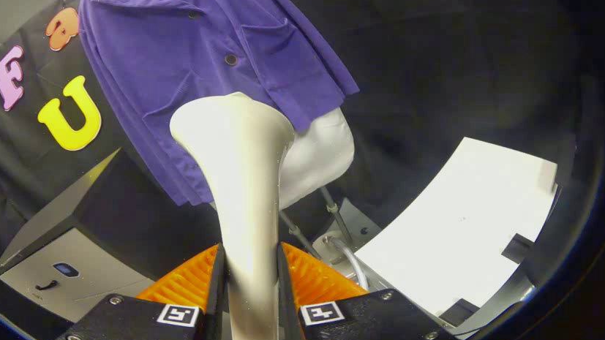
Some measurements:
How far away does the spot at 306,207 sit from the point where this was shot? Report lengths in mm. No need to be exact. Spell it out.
one thousand two hundred four millimetres
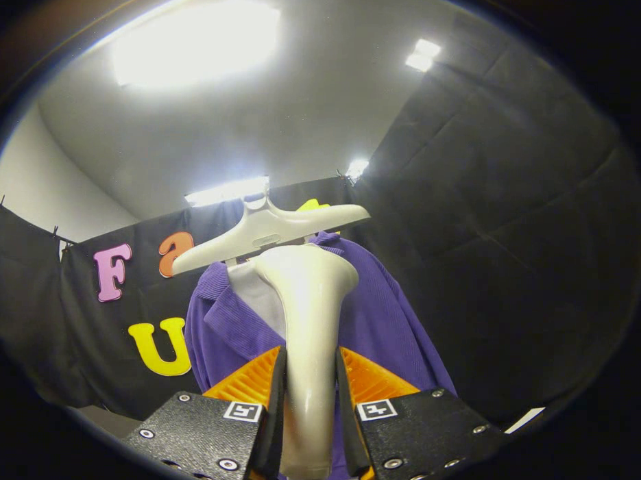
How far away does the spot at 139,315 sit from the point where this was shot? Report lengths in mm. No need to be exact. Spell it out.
six hundred eighty-seven millimetres
